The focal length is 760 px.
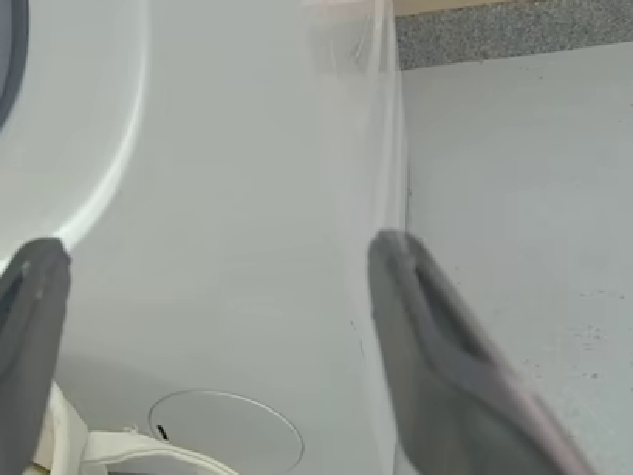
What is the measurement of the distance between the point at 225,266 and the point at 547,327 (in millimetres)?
367

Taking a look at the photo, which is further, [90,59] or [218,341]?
[218,341]

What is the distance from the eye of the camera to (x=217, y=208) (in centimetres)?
39.4

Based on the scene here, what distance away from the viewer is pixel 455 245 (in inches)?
30.44

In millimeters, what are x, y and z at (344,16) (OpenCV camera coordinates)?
(15, -125, 423)

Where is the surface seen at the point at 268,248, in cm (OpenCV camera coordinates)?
(-2.6, 0.5, 40.8)

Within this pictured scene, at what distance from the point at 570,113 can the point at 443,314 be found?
0.876 meters

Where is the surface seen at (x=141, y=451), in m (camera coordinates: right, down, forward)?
(-0.097, 0.117, 0.425)

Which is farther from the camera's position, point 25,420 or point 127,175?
point 127,175

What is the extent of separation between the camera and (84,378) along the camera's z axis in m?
0.508

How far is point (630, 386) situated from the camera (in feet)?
2.088

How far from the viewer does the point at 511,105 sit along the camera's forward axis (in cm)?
94.1

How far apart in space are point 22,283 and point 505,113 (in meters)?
0.890

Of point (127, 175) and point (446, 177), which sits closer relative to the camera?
point (127, 175)

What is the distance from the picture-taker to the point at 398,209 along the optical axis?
71.5 centimetres

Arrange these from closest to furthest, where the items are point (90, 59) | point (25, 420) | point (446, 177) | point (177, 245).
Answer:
1. point (25, 420)
2. point (90, 59)
3. point (177, 245)
4. point (446, 177)

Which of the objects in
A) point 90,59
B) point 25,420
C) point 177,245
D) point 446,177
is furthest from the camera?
point 446,177

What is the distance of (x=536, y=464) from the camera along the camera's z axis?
74 mm

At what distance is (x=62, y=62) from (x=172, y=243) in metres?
0.115

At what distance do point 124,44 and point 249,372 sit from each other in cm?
22.5

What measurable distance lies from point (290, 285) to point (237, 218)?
0.175ft

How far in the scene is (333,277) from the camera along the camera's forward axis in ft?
1.371

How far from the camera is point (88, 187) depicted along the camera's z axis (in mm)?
414
